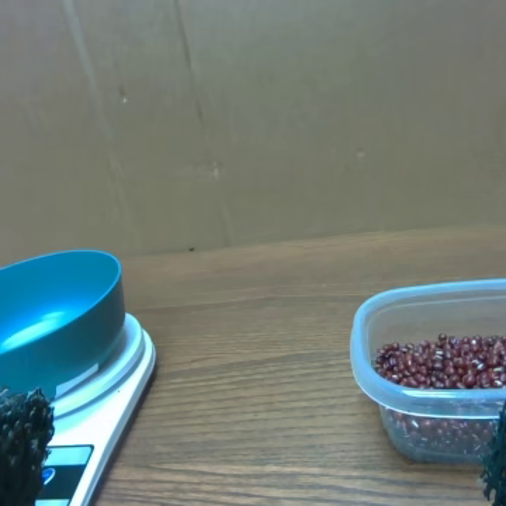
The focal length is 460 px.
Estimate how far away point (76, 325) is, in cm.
32.2
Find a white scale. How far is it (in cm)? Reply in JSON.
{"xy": [99, 399], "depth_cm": 35.7}
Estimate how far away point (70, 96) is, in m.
0.588
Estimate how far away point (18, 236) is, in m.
0.698
